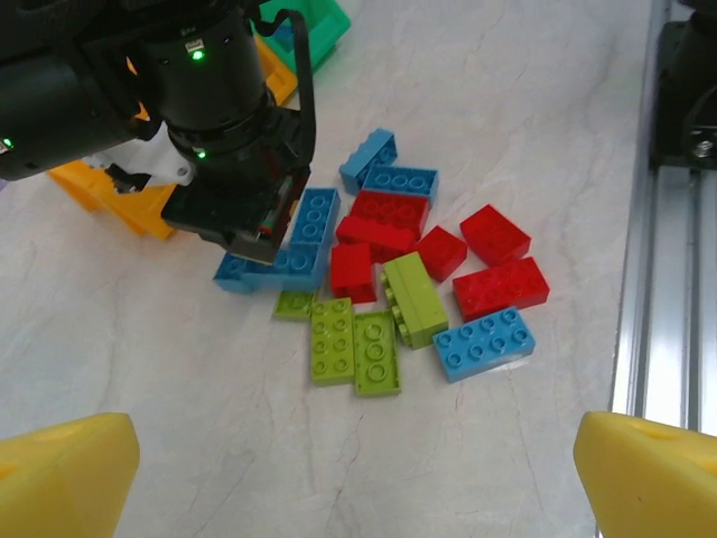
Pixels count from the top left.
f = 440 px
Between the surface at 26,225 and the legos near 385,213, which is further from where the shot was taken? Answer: The surface at 26,225, it's more distant.
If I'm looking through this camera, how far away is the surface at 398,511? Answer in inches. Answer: 10.9 inches.
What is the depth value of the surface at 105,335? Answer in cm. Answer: It's 40.1 centimeters away.
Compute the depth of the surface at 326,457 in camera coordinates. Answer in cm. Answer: The depth is 30.4 centimeters.
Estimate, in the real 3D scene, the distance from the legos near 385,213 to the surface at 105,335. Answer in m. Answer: Close to 0.278 meters.
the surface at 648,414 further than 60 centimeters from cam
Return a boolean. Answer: False
